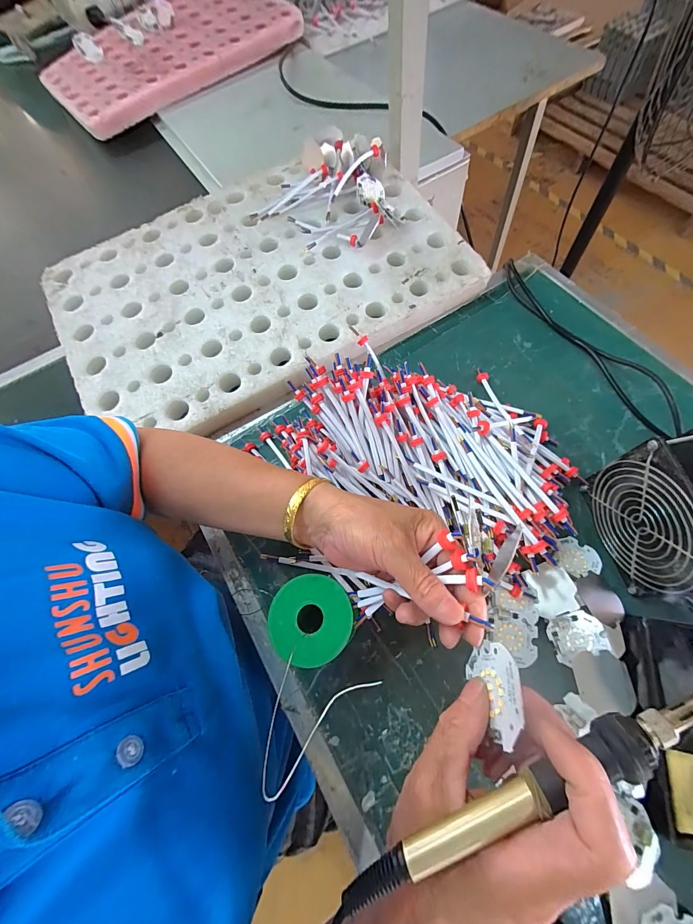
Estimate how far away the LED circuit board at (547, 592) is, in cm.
32.5
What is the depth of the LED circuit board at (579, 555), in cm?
33.9
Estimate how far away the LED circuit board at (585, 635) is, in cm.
30.4
